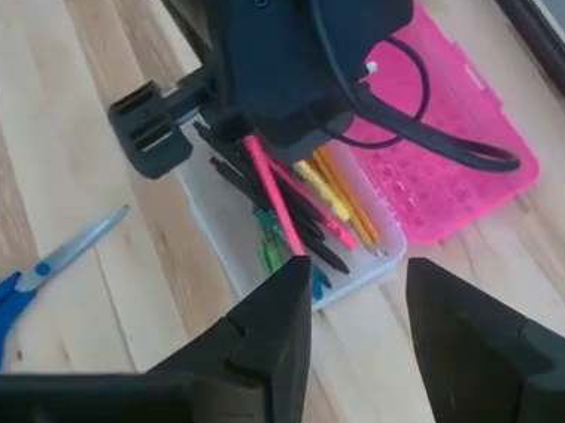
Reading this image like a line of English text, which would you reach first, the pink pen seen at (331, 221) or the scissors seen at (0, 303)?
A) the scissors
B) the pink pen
A) the scissors
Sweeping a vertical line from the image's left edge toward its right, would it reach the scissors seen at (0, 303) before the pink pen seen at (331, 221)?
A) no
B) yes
B) yes
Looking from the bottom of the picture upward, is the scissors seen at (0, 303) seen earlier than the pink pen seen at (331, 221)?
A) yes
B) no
A) yes
